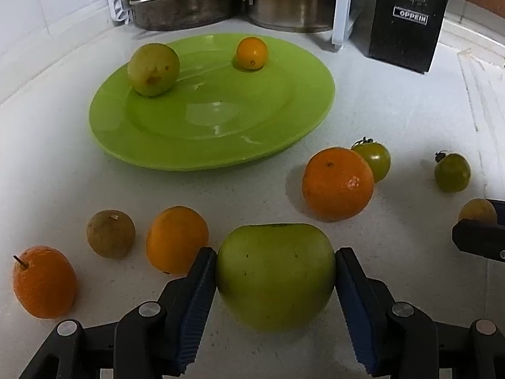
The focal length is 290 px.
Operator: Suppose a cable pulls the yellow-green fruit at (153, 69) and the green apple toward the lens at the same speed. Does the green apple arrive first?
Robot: yes
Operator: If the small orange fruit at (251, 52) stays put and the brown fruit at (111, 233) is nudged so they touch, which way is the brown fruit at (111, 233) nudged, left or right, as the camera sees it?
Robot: right
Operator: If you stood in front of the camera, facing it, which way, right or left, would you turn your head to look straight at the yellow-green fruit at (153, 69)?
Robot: right
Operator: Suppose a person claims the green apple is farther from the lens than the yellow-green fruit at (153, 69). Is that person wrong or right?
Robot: wrong
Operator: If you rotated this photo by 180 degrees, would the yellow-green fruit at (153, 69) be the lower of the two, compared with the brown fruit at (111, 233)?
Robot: yes
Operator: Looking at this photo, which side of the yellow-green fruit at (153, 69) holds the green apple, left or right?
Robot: right
